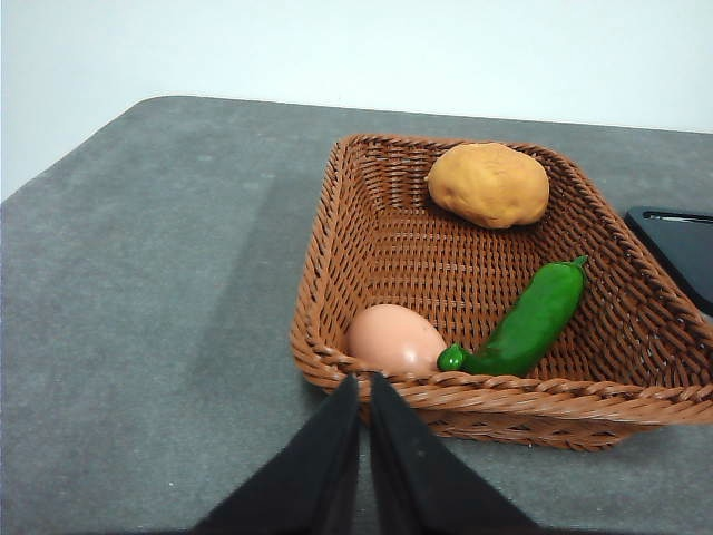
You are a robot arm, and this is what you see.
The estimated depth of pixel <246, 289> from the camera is 34.2 centimeters.
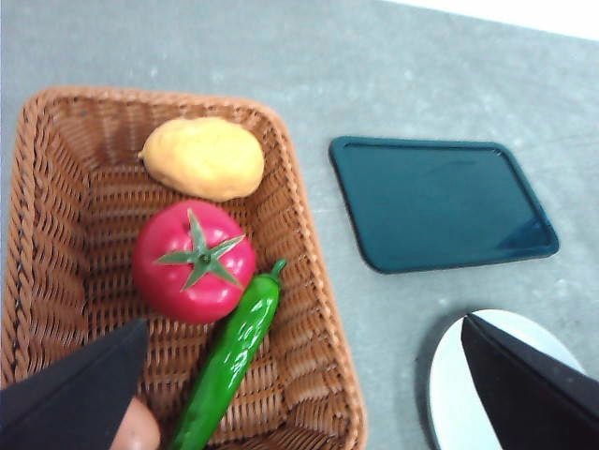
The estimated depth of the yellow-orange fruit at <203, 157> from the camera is 31.8 centimeters.
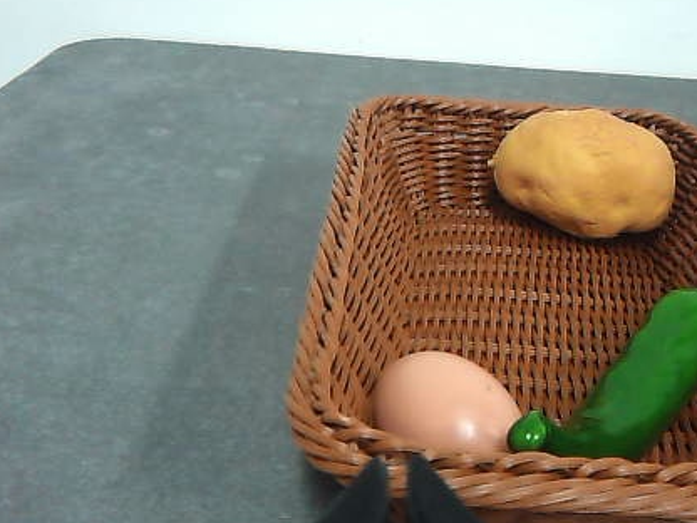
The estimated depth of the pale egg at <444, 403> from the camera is 24.1 centimeters.
